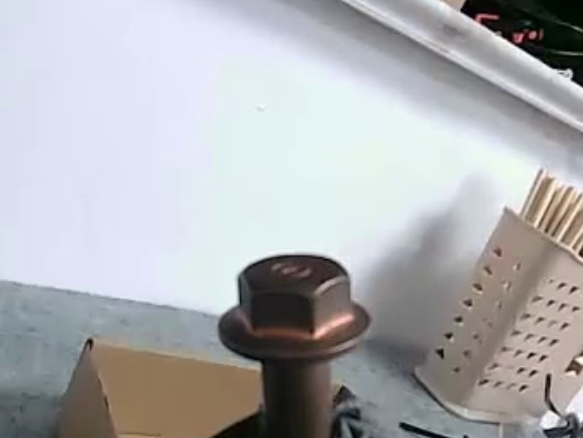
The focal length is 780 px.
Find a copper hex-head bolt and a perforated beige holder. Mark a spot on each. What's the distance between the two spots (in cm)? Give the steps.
Copper hex-head bolt: at (297, 319), depth ~ 10.6 cm
Perforated beige holder: at (539, 312), depth ~ 59.5 cm
Offset in the image plane ~ 16.9 cm
Depth offset = 59.5 - 10.6 = 48.9 cm
Distance = sqrt(offset in the image plane**2 + depth offset**2) = sqrt(16.9**2 + 48.9**2) = 51.7 cm
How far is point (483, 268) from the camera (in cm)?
61.9
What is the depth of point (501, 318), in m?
0.60
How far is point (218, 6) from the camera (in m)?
0.46
